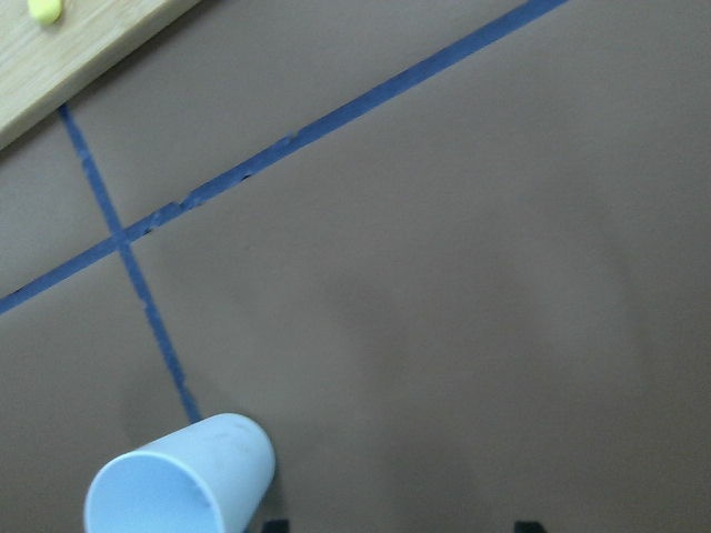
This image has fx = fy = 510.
Say how much deeper pixel column 138, row 245 sits than pixel column 659, row 505. Report lengths in centimetres. No need to be exact. Tell me briefly.
Answer:
Estimated 7cm.
In this picture, how far from the camera is pixel column 563, row 350? Report lengths in centimetres. No need to be exact. Tell me briefly.
Answer:
Approximately 27cm.
How long would a straight line from pixel column 232, row 503 to pixel column 387, row 238 be? Report lengths in centimetres. No need to be exact. Tell me briefly.
Answer:
About 16cm.
